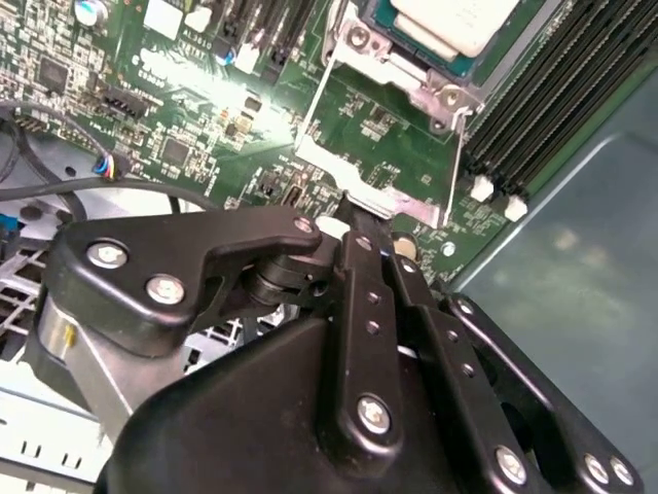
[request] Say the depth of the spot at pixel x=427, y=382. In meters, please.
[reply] The range from the camera to the spot at pixel x=427, y=382 is 0.086 meters.
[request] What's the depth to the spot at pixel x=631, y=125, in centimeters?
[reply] The spot at pixel x=631, y=125 is at a depth of 16.9 centimeters.
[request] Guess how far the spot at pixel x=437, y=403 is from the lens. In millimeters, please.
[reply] The spot at pixel x=437, y=403 sits 80 millimeters from the camera.
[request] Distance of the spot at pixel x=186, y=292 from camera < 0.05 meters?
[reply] no
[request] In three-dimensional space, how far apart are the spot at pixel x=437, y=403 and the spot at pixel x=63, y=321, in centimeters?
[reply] distance from the spot at pixel x=437, y=403 to the spot at pixel x=63, y=321 is roughly 7.1 centimeters
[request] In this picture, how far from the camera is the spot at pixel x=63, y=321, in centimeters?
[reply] Relative to the camera, the spot at pixel x=63, y=321 sits at a depth of 7.0 centimeters.
